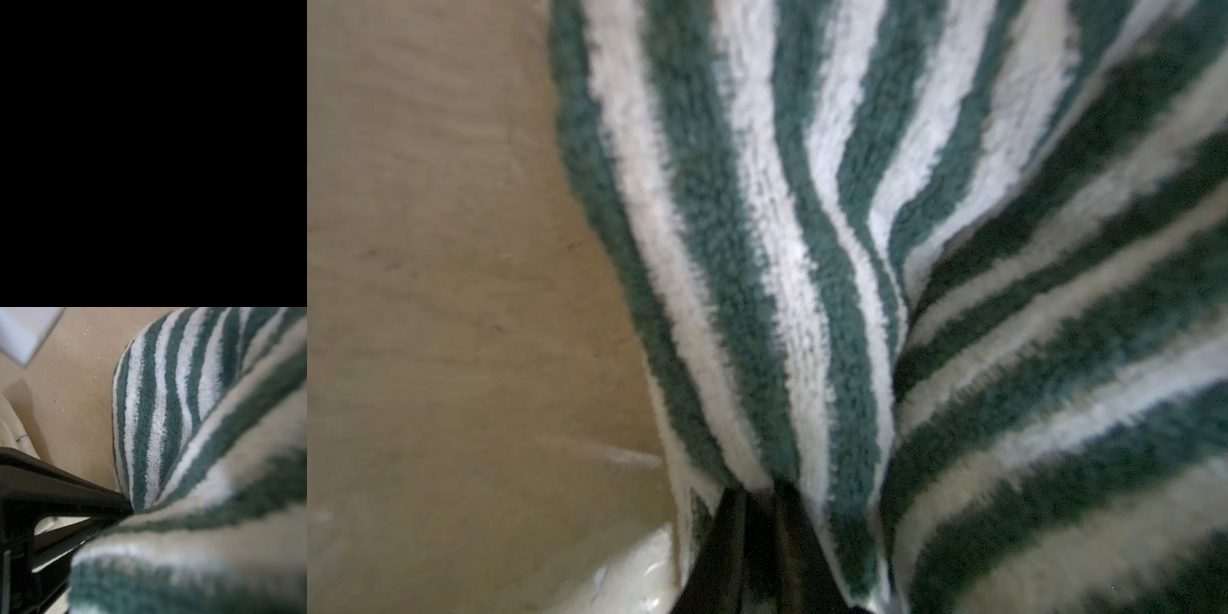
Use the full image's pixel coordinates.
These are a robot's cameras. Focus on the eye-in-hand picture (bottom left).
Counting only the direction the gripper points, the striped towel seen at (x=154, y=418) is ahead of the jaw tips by 21 millimeters.
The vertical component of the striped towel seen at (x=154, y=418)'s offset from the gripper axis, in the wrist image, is 67 millimeters up.
